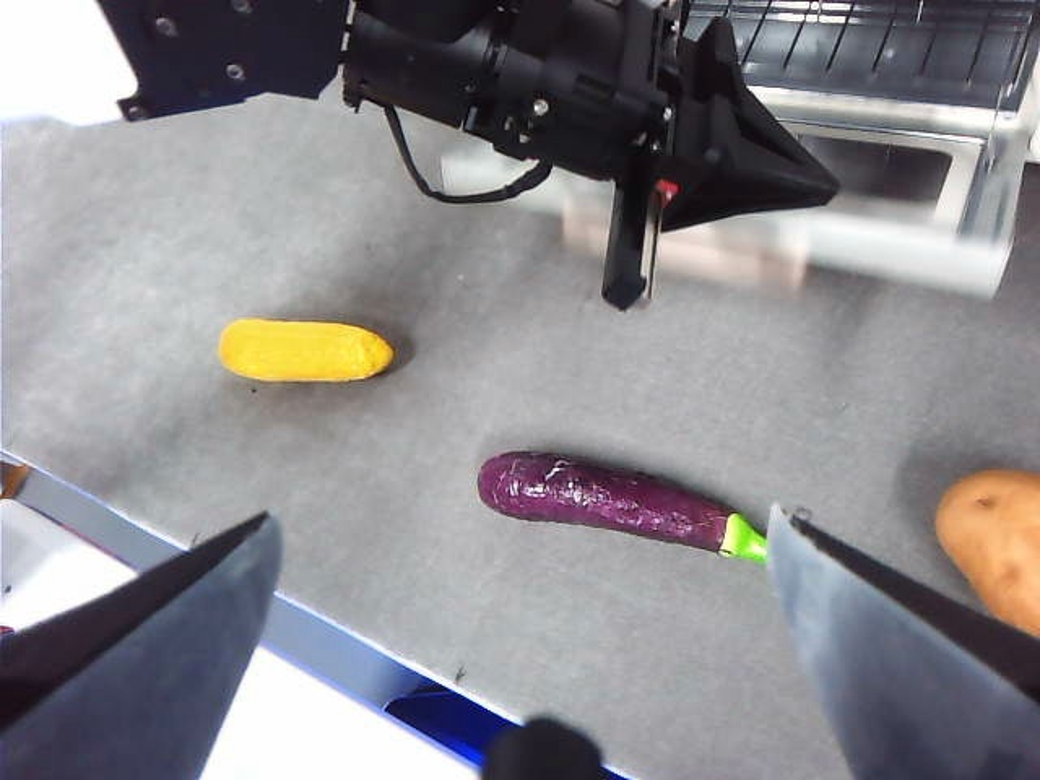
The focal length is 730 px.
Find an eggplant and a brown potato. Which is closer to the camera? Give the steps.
Eggplant: at (528, 486), depth: about 40.6 cm
Brown potato: at (987, 515), depth: about 32.5 cm
Comparison: 32.5 < 40.6
Answer: brown potato
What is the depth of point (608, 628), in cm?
8.9
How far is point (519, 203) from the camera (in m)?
0.55
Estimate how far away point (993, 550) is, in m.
0.32
